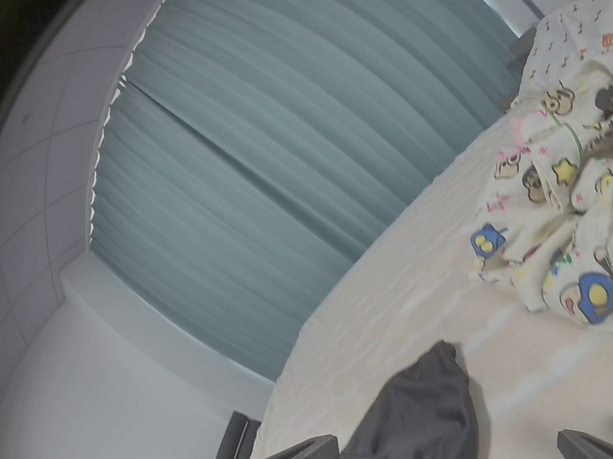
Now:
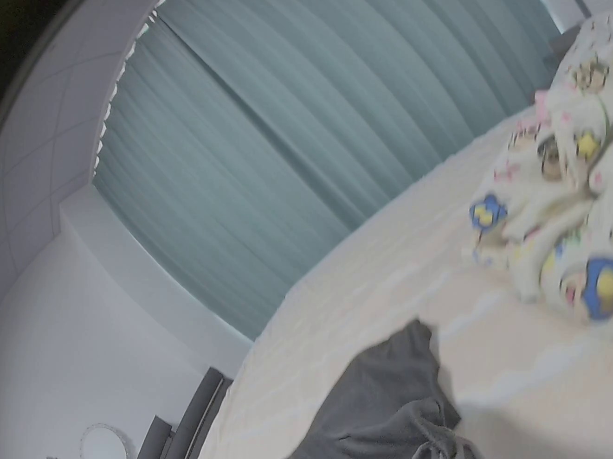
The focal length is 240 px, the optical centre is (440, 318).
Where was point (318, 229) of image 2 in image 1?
[320, 264]
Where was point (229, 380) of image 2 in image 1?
[255, 422]
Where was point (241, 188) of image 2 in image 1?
[239, 236]
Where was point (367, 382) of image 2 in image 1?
[408, 404]
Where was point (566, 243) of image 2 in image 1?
[559, 264]
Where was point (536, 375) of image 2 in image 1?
[552, 375]
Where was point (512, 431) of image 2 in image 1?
[541, 423]
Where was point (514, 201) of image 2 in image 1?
[509, 229]
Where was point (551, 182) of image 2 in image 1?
[539, 206]
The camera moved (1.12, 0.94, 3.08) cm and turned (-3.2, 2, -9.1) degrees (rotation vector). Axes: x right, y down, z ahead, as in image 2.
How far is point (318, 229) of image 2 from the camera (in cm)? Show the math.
Match in image 1: (320, 264)
Lens distortion: too large to triangulate
Depth: about 142.2 cm
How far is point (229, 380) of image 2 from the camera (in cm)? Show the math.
Match in image 1: (255, 422)
Lens distortion: too large to triangulate
Depth: about 175.3 cm
